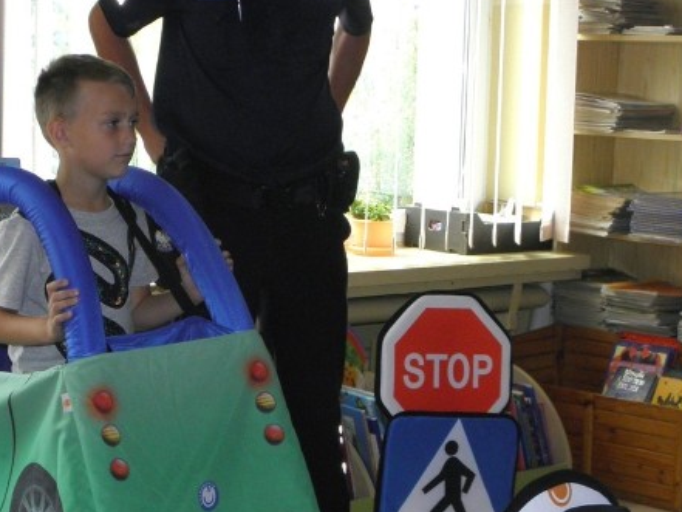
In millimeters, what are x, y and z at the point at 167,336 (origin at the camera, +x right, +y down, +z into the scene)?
(-297, 138, 2485)

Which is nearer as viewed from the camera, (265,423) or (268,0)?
(265,423)

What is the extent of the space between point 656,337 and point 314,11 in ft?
7.12

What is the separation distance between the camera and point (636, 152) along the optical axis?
17.7ft

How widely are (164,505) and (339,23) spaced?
1.66m

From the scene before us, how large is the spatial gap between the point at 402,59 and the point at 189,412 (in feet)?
9.75

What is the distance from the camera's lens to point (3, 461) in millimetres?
2185

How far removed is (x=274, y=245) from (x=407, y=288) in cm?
152

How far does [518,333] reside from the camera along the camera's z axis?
17.0 feet

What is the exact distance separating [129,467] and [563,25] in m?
3.34

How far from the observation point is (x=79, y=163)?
8.42 feet

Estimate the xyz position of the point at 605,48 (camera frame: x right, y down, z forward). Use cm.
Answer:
(96, -75, 537)

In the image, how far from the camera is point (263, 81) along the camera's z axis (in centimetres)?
318

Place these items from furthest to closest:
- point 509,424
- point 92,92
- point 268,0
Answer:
point 268,0
point 92,92
point 509,424

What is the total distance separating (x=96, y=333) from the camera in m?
2.15

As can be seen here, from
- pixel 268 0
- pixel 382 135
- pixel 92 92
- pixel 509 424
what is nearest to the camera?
pixel 509 424

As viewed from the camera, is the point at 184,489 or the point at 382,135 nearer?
the point at 184,489

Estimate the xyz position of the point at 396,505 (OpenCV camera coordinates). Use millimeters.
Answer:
(76, 342, 2016)

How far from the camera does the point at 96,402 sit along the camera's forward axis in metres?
2.09

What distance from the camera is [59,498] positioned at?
6.77 feet

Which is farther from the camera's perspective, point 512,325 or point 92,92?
point 512,325

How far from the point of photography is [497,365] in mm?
2105
